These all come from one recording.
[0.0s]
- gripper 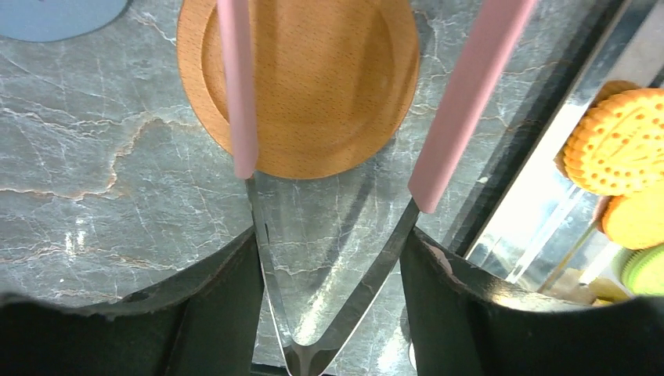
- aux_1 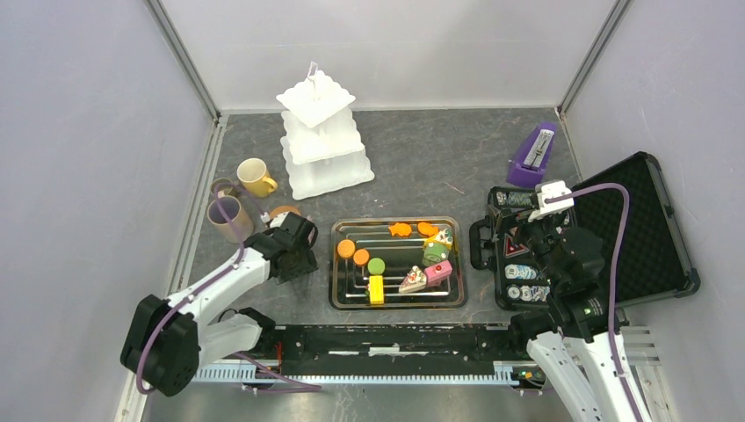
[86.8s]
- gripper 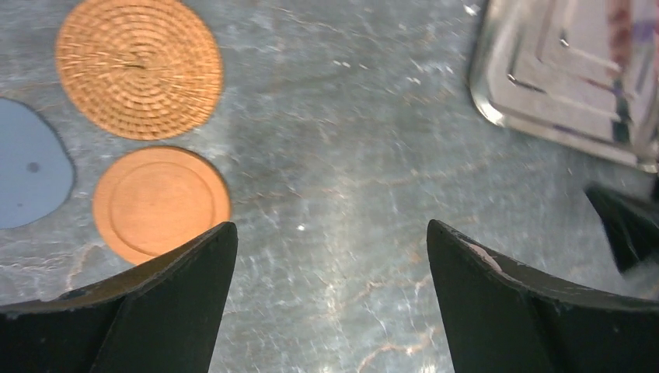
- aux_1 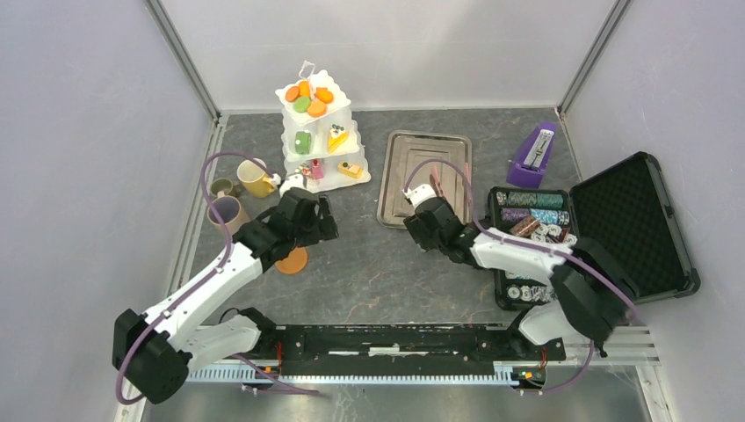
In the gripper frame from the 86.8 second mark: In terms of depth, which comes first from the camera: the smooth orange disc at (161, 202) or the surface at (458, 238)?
The surface at (458, 238)
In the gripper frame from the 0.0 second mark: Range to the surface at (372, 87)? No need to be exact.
0.13 m
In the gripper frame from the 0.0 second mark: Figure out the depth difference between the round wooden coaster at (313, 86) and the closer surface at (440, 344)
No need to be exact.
0.05 m
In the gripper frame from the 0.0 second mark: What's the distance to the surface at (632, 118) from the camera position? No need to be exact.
0.14 m
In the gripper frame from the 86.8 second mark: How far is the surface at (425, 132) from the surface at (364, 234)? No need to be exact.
0.10 m
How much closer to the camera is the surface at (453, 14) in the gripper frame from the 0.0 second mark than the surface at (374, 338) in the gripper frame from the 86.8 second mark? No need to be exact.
0.18 m
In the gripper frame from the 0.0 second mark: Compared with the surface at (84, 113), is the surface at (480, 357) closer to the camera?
Yes
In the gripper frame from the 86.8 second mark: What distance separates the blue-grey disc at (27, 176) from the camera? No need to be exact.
0.22 m
